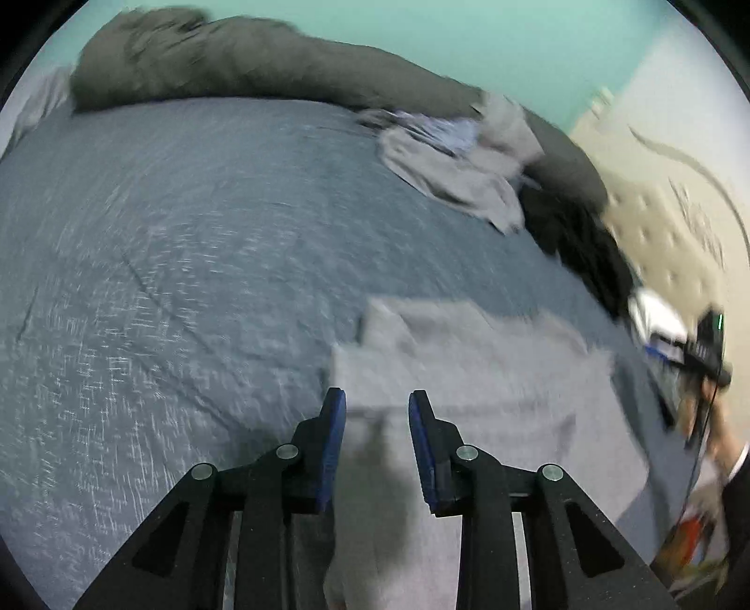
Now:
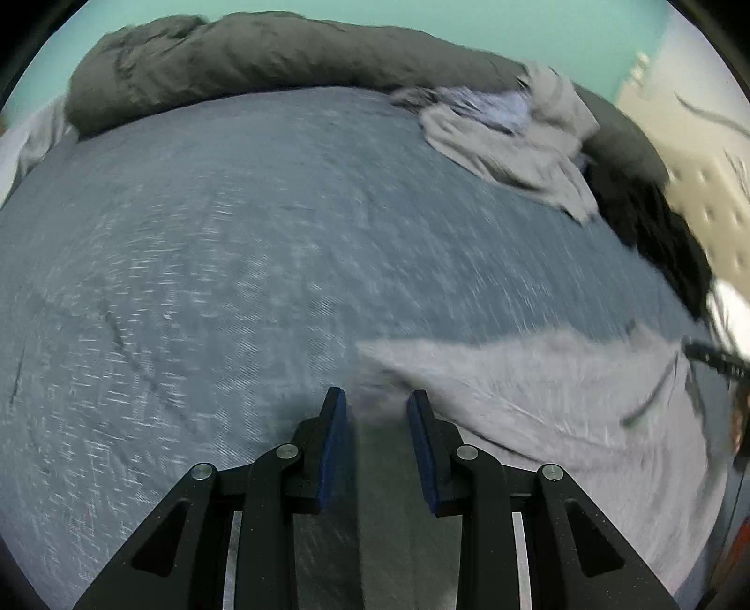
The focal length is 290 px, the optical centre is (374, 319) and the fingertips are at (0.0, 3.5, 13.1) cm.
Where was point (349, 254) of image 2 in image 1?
[316, 240]
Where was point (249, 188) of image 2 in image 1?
[242, 183]
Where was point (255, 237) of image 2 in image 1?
[248, 222]
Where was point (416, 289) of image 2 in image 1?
[361, 268]
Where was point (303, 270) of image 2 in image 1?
[284, 247]
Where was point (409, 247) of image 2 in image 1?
[358, 240]
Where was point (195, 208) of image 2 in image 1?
[200, 193]
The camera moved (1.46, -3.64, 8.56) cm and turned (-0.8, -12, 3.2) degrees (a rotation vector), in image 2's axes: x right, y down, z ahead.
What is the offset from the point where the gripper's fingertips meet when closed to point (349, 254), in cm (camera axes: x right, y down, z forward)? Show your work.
In image 1: (316, 240)
Lens distortion: too large to triangulate
Estimated depth ≈ 20.8 cm
Right of the camera ≈ -1.9 cm
Down from the camera ≈ -4.8 cm
From the fingertips = (right, down, depth) − fingertips = (-1.9, -4.8, 20.8) − (0.0, 3.5, 13.1) = (-1.9, -8.3, 7.7) cm
Would closing now pinch that exact spot? no
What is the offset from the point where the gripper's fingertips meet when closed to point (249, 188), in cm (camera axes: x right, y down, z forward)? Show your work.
In image 1: (242, 183)
Lens distortion: too large to triangulate
Estimated depth ≈ 23.3 cm
Right of the camera ≈ -11.7 cm
Down from the camera ≈ -12.3 cm
From the fingertips = (right, down, depth) − fingertips = (-11.7, -12.3, 23.3) − (0.0, 3.5, 13.1) = (-11.7, -15.8, 10.2) cm
Would closing now pinch that exact spot? no
